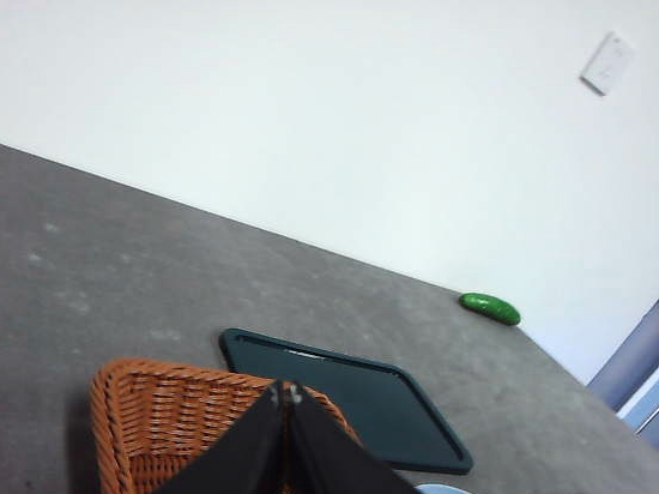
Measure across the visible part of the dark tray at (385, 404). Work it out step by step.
True size ≈ 26.9 cm
Edge pixels: (253, 332), (472, 463)
Size in pixels = √((472 - 253)² + (463 - 332)²) = 255 px
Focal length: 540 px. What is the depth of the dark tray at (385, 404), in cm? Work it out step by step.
Distance from the camera = focal length · true size / size in pixels = 540 · 26.9 / 255 = 57.0 cm
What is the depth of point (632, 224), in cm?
123.9
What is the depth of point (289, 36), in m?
0.768
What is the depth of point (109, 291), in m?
0.535
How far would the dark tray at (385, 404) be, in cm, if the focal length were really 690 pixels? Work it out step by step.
Distance from the camera = focal length · true size / size in pixels = 690 · 26.9 / 255 = 72.8 cm
